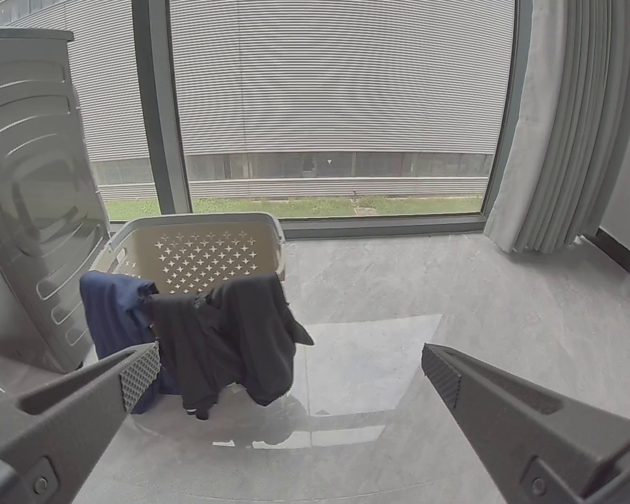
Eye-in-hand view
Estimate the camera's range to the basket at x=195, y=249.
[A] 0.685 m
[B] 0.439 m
[A]
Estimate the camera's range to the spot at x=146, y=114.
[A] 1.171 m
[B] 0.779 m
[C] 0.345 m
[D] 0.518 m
[B]
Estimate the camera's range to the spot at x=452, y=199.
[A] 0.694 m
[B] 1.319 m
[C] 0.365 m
[B]
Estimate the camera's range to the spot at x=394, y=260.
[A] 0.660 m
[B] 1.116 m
[B]
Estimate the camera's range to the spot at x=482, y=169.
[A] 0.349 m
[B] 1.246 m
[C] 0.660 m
[B]
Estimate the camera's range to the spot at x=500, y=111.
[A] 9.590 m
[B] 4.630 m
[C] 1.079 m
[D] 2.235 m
[C]
